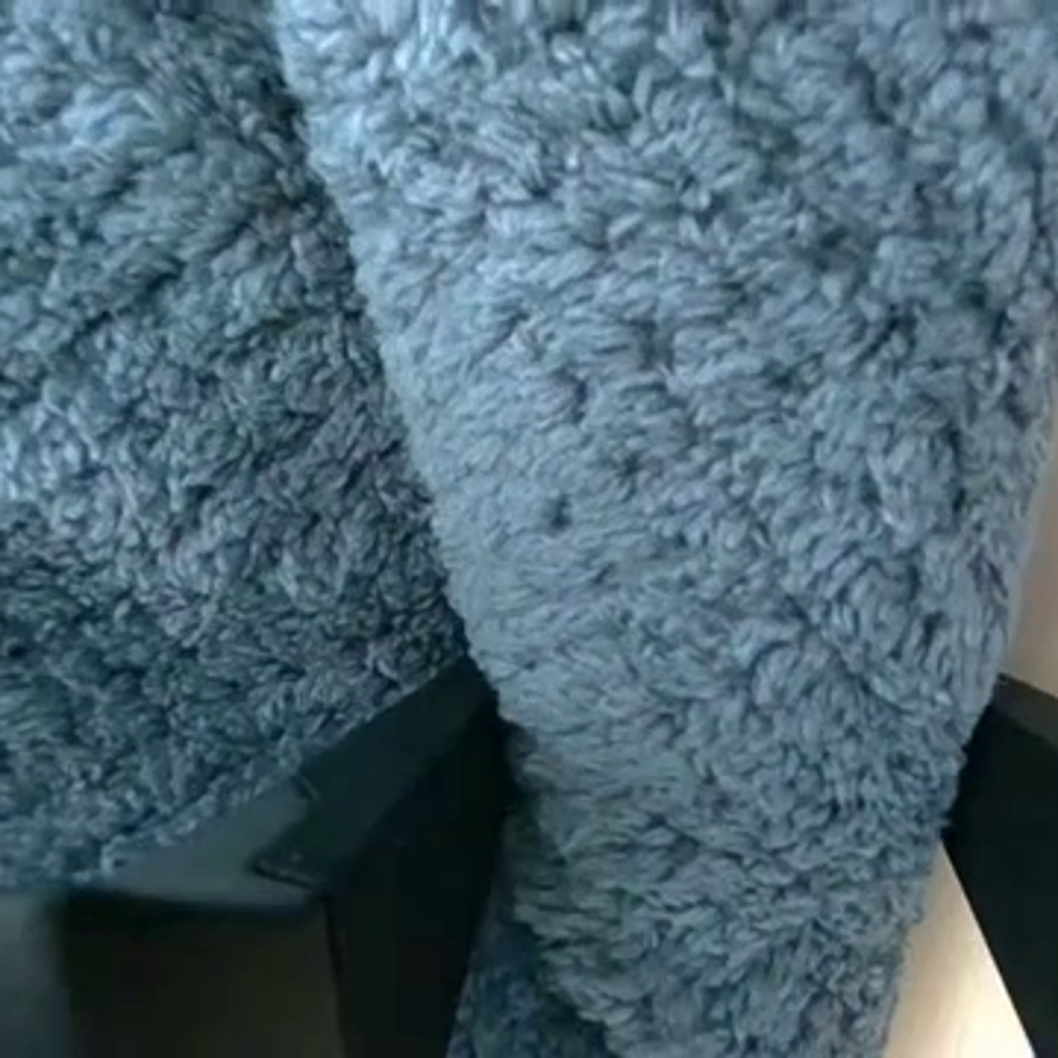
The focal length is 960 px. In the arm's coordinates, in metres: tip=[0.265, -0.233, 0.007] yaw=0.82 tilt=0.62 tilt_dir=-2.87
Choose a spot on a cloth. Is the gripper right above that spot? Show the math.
Cloth: at (236, 398)
Going straight down, the gripper lands at: (727, 705)
Offset right in the picture ≈ -0.038 m
Offset up in the picture ≈ 0.035 m
Picture right, in the arm's axes = (cos(yaw), sin(yaw)) = (cos(0.82), sin(0.82)) = (0.682, 0.731)
Picture up, in the arm's axes = (-sin(yaw), cos(yaw)) = (-0.731, 0.682)
Move = offset right * picture right + offset up * picture up = -0.038 * (0.682, 0.731) + 0.035 * (-0.731, 0.682) = (-0.052, -0.004) m
Target = tip + move = (0.265, -0.233) + (-0.052, -0.004) = (0.213, -0.237) m
Distance to move = sqrt((-0.052)^2 + (-0.004)^2) = 0.052 m
Lined up (within 0.02 m)? 0.052 >= 0.02, so no
